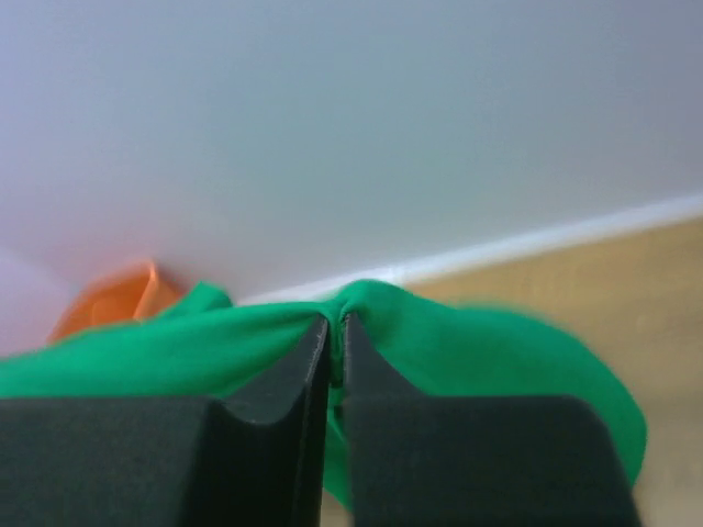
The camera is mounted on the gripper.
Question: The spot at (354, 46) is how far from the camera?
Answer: 42.5 centimetres

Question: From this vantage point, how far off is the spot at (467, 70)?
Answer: 43.4 centimetres

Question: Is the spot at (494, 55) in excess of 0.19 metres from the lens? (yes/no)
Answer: yes

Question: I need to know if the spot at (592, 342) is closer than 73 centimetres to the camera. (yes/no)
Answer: yes

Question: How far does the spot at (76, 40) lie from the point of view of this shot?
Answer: 44.5 centimetres

